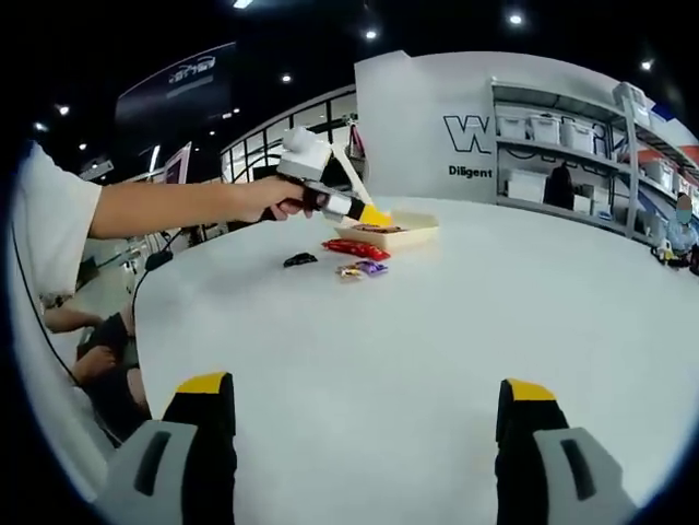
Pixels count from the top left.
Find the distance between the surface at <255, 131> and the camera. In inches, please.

Approximately 149.2 inches

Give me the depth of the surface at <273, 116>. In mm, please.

Approximately 3422 millimeters

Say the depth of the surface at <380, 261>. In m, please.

Approximately 0.342 meters

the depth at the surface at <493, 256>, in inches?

Approximately 13.4 inches

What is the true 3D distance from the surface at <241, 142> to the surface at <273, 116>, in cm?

Approximately 126.1 centimeters

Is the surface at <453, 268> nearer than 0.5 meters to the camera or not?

Yes

